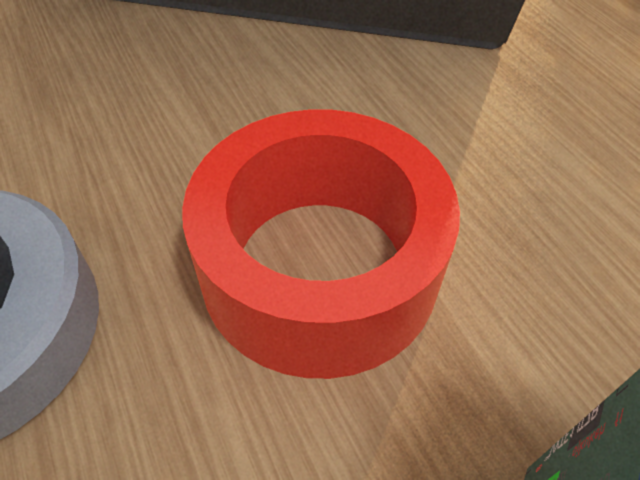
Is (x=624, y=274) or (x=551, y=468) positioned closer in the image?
(x=551, y=468)

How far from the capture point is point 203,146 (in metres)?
0.310

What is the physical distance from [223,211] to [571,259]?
165 mm

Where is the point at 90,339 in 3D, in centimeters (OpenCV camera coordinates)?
(-9.5, 4.1, 23.4)

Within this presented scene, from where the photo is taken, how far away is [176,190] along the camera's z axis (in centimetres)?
29.1

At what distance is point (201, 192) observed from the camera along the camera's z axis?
227mm

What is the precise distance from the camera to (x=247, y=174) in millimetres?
243

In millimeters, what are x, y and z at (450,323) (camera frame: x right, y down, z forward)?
(57, 37, 247)

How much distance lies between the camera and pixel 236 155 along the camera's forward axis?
0.239 m

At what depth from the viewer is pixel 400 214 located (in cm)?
25.2

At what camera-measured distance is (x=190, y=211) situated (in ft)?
0.724

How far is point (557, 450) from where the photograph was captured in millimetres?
179

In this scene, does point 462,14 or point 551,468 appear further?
point 462,14

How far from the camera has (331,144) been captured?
0.826 ft

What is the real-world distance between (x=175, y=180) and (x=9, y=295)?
10.6cm

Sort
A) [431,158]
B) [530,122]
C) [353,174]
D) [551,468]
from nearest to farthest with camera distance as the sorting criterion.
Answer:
1. [551,468]
2. [431,158]
3. [353,174]
4. [530,122]

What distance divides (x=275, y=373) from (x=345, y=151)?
101mm

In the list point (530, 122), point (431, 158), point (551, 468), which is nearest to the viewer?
point (551, 468)

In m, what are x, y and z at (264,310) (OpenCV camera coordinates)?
(-0.019, 0.024, 0.195)

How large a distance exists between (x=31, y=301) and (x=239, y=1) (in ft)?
0.806

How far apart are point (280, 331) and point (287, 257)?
70 mm

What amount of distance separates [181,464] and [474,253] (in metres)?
0.159
